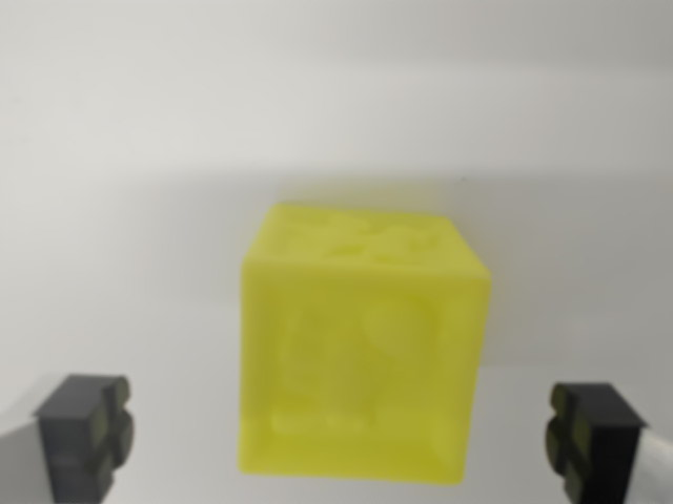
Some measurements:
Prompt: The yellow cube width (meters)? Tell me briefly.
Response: Maybe 0.055 m.

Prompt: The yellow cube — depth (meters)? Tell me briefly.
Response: Somewhere near 0.119 m.

